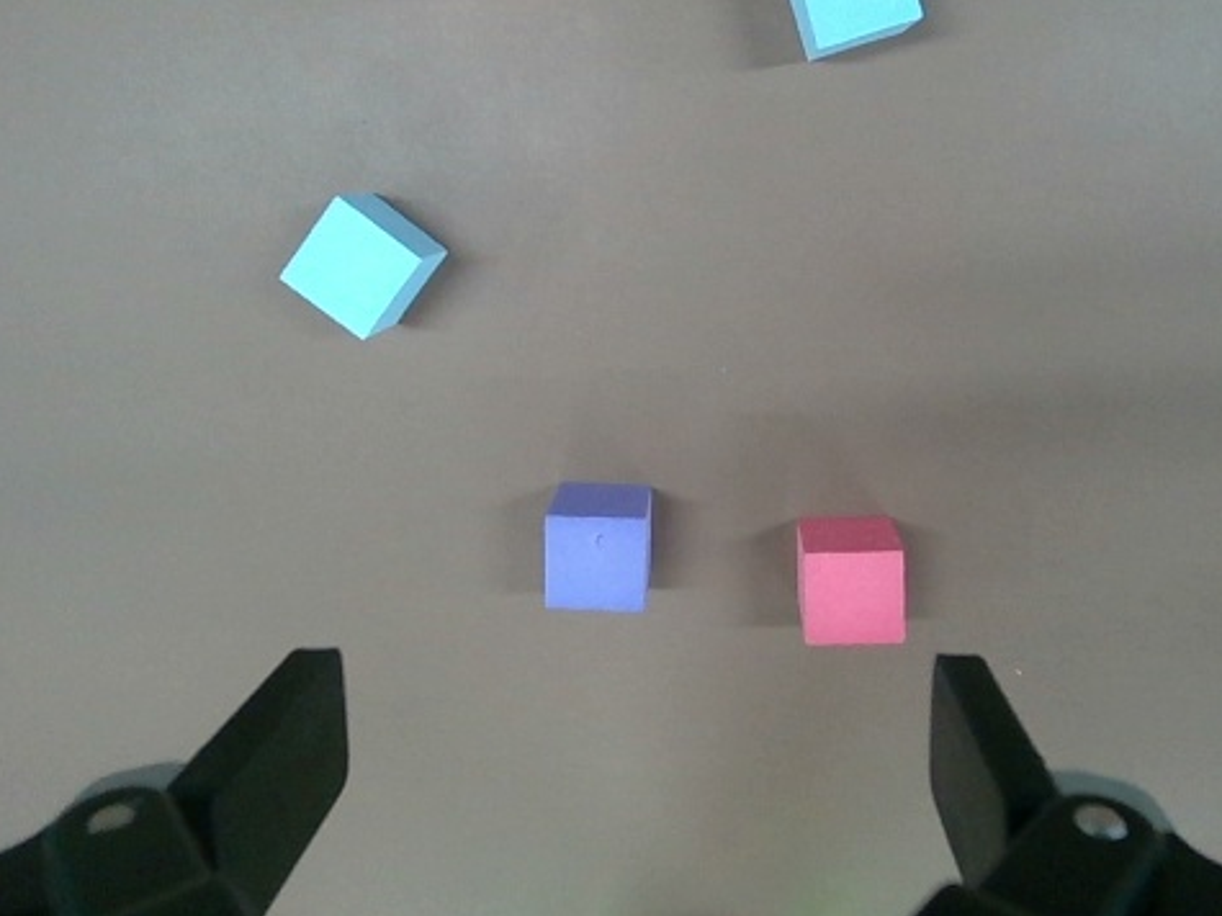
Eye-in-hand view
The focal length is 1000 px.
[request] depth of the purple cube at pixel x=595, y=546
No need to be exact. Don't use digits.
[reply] Five hundred ninety-six millimetres
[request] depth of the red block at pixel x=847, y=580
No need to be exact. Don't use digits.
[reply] Five hundred ninety-four millimetres
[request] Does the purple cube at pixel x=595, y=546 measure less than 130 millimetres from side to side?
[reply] Yep
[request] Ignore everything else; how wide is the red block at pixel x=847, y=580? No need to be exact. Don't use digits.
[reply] Sixty-four millimetres
